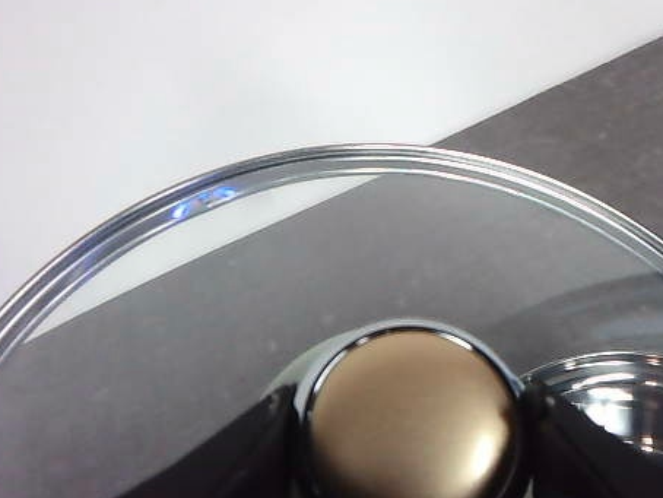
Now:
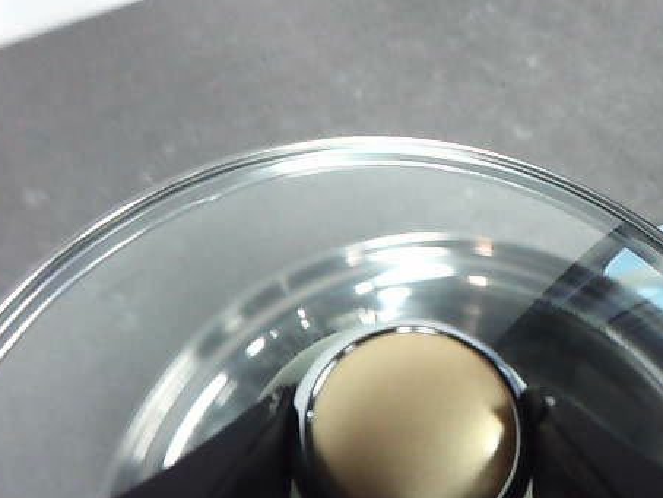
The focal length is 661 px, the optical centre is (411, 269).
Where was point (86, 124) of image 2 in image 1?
[357, 263]
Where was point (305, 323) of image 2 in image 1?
hidden
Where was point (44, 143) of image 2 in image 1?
[331, 277]
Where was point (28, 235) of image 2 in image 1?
hidden
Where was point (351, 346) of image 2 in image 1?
moved
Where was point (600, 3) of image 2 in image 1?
out of view
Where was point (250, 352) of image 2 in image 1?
hidden
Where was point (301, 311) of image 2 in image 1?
hidden
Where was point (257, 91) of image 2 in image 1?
[475, 231]
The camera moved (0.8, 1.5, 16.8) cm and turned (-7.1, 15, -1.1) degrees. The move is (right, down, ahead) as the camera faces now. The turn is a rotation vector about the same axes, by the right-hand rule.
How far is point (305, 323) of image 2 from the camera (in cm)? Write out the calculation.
In image 1: hidden, so can't triangulate
Depth: about 18.5 cm
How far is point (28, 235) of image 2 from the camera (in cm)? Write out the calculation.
In image 1: hidden, so can't triangulate
Depth: about 46.7 cm
